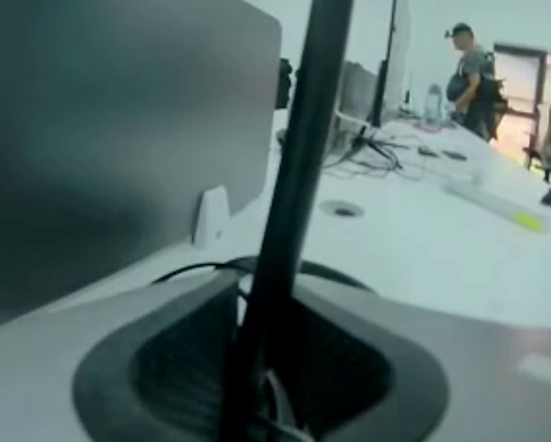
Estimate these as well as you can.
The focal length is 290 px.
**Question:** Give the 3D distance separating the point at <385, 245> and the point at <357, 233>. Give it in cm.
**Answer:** Close to 3.7 centimeters.

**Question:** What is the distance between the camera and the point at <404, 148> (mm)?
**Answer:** Maybe 965 millimeters.

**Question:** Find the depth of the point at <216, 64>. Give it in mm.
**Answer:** That's 239 millimeters.

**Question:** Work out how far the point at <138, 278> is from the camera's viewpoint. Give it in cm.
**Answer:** About 24.1 centimeters.

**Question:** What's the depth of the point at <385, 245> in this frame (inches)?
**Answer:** It's roughly 13.9 inches from the lens.

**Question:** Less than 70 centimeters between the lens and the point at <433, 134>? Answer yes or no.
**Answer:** No

